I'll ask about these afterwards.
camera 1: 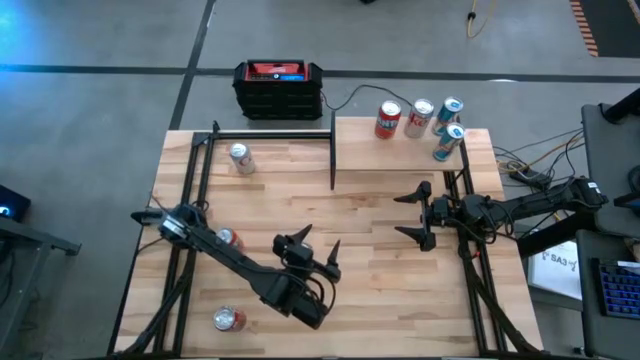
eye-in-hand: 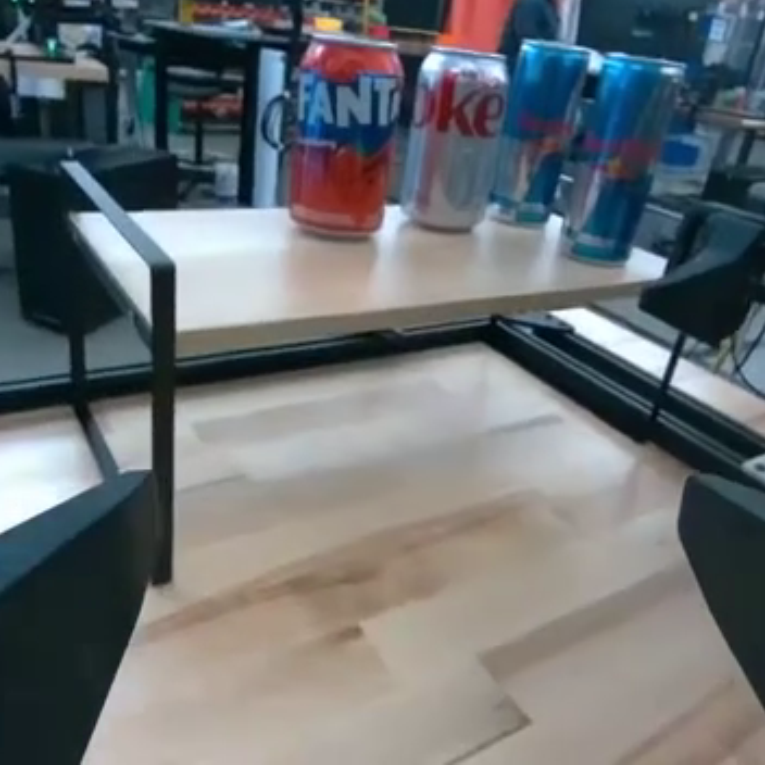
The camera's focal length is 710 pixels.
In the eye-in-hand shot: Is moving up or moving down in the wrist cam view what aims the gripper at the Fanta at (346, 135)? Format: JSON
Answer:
{"result": "up"}
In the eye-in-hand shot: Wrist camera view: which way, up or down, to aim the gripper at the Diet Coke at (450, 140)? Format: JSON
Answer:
{"result": "up"}
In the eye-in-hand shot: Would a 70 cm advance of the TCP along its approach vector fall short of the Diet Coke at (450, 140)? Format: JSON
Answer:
{"result": false}
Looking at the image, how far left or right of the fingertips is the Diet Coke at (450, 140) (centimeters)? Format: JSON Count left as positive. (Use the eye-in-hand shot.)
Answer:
{"left_cm": -5.4}
